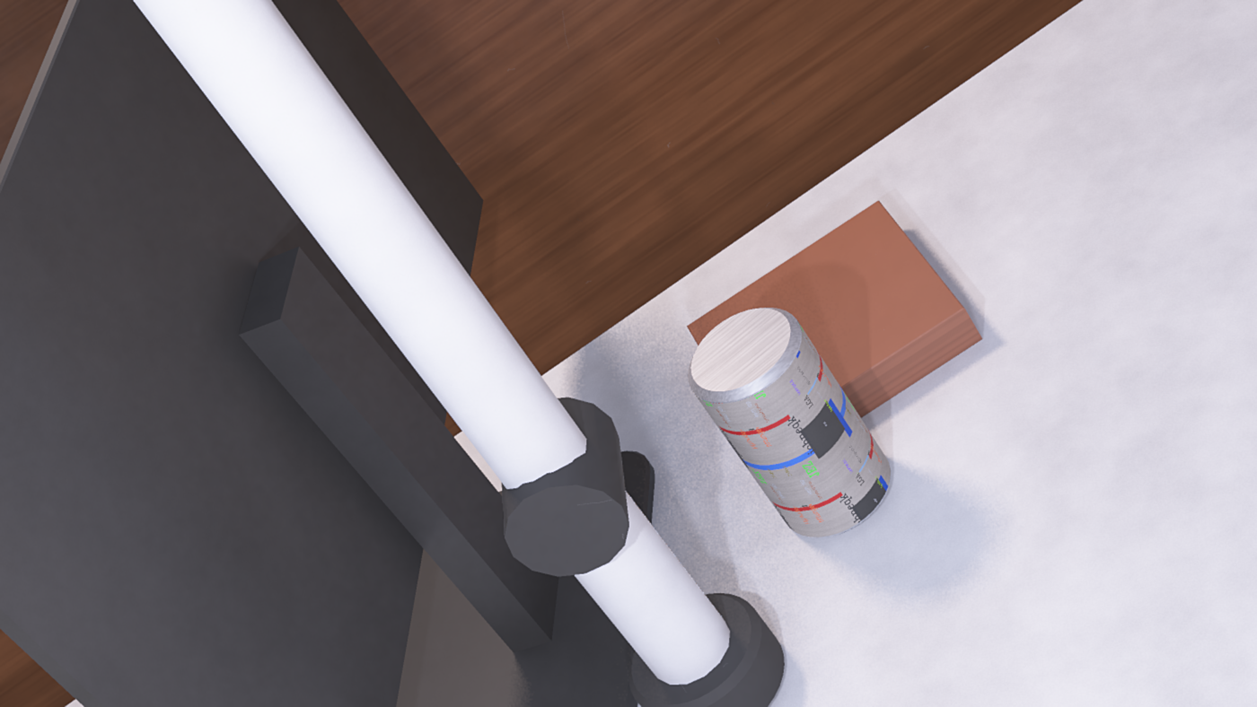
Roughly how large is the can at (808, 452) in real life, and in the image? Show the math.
Physical size ≈ 13.3 cm
Edges: (722, 322), (857, 525)
Size in the image = √((857 - 722)² + (525 - 322)²) = 244 px
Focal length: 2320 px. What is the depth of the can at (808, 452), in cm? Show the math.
Depth = focal length · physical size / size in the image = 2320 · 13.3 / 244 = 126.5 cm
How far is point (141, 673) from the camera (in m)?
0.995
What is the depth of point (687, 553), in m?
1.308
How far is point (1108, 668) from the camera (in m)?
1.105
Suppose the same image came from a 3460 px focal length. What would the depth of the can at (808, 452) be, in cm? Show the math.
Depth = focal length · physical size / size in the image = 3460 · 13.3 / 244 = 188.6 cm
